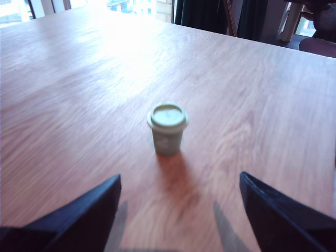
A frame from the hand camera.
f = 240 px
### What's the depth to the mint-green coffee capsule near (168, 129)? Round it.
20 centimeters

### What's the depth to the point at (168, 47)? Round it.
44 centimeters

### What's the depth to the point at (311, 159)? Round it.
23 centimeters

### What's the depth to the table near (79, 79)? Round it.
34 centimeters

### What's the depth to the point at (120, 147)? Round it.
23 centimeters

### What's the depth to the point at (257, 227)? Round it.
11 centimeters

